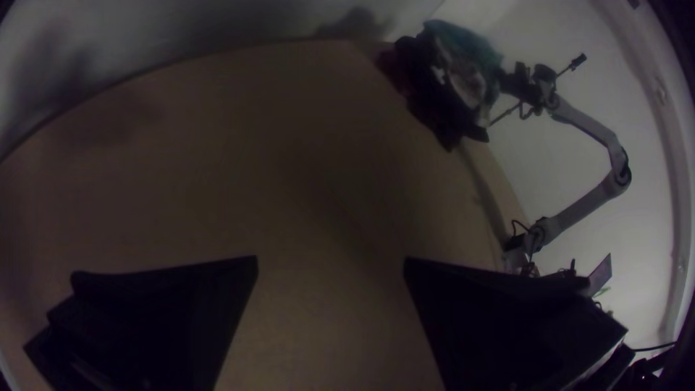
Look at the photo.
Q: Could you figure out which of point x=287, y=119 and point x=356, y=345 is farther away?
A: point x=287, y=119
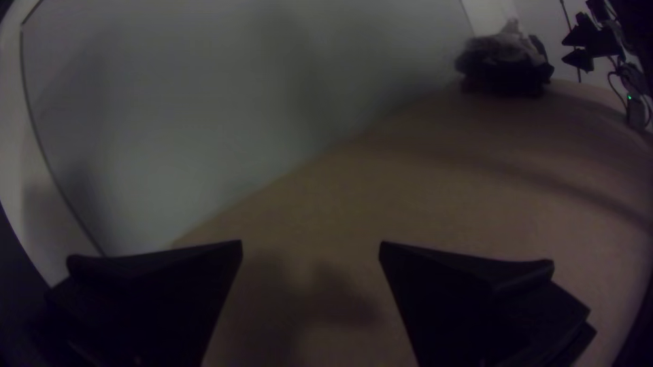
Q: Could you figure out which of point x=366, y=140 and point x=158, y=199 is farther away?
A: point x=158, y=199
